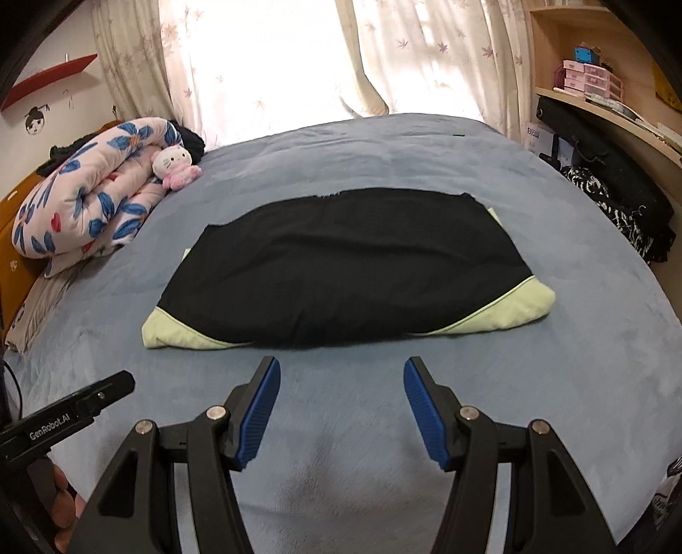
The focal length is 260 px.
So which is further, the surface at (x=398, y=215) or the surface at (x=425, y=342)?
the surface at (x=398, y=215)
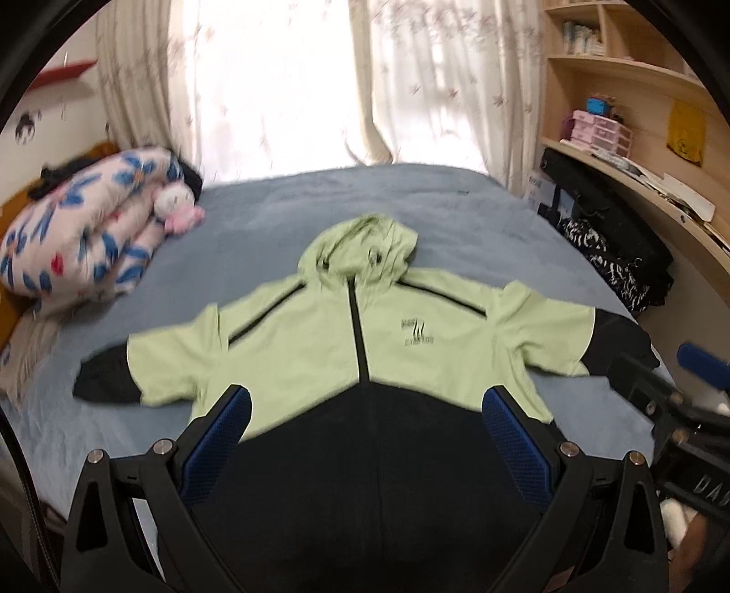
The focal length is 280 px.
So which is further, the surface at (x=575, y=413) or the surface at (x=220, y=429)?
the surface at (x=575, y=413)
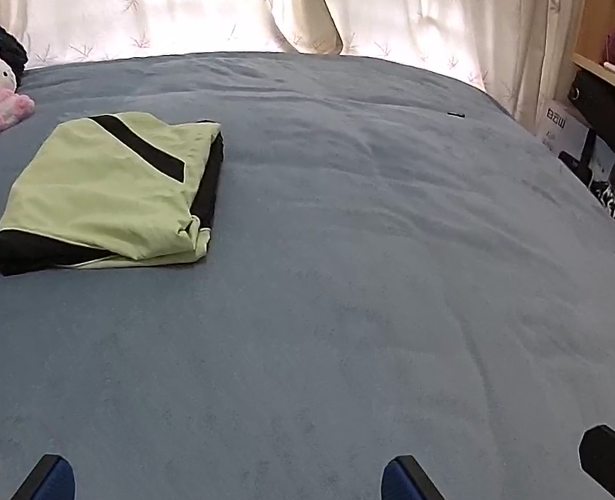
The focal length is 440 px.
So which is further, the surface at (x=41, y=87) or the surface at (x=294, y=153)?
the surface at (x=41, y=87)
